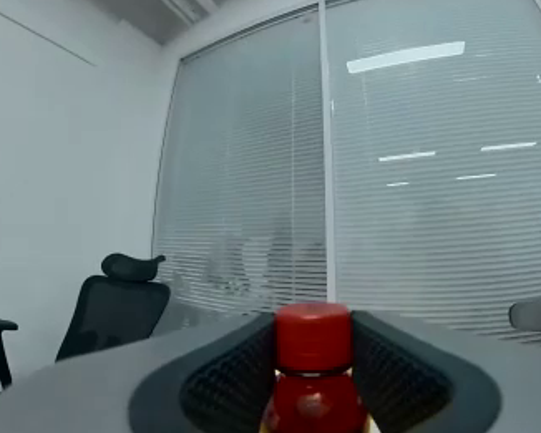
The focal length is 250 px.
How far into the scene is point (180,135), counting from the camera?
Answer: 1.486 metres
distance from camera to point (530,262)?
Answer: 0.574 metres
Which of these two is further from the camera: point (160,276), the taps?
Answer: not visible
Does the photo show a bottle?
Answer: yep
